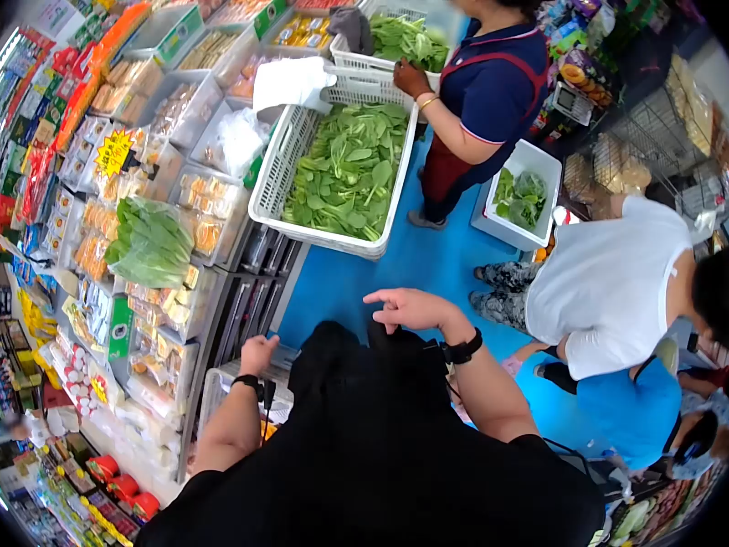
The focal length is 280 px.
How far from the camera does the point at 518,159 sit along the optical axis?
59.08 inches

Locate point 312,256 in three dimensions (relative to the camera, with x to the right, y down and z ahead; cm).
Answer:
(-31.1, -10.0, 164.5)

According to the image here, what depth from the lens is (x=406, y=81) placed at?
59.5 cm

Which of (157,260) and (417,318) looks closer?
(417,318)

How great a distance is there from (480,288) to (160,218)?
1.66m

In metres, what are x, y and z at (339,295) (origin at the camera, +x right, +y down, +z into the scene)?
(-0.150, 0.138, 1.712)

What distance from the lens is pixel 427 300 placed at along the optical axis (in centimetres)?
47.3

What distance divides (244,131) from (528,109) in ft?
2.75

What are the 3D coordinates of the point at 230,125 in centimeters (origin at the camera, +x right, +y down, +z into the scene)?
(-45.2, -50.2, 77.2)

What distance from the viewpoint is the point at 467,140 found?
0.60 meters

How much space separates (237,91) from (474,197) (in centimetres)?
136.8

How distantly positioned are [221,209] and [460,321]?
0.79m

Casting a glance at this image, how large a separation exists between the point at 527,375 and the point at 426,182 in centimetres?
144.0

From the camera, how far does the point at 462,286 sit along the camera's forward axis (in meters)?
1.62

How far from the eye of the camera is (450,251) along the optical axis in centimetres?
164.9

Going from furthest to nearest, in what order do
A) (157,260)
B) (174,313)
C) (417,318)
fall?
1. (174,313)
2. (157,260)
3. (417,318)

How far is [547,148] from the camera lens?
1419 mm

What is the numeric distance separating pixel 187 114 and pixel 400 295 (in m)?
0.97

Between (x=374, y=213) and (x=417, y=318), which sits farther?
(x=374, y=213)

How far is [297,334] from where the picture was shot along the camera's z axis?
1.69m

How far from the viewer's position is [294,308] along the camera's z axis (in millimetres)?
1682

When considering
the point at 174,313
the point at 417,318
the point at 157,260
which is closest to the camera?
the point at 417,318

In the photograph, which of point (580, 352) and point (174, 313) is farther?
point (174, 313)
